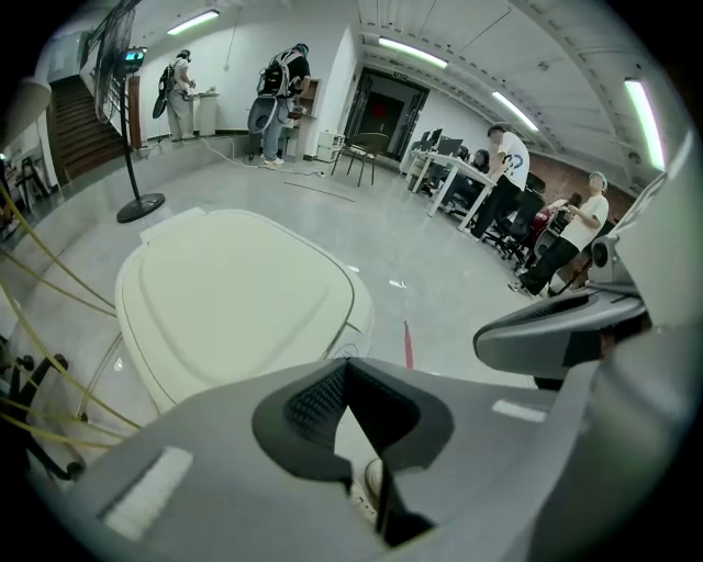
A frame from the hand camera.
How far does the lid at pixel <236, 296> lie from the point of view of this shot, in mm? Around 124 mm.
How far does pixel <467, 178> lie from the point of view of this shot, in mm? Around 1942 mm.
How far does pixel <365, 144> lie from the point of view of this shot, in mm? Around 1687 mm.
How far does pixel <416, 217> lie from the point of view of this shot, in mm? Around 1665 mm.
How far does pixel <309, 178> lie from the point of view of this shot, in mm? Around 1655 mm.
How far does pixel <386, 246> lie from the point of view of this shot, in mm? Around 1036 mm.
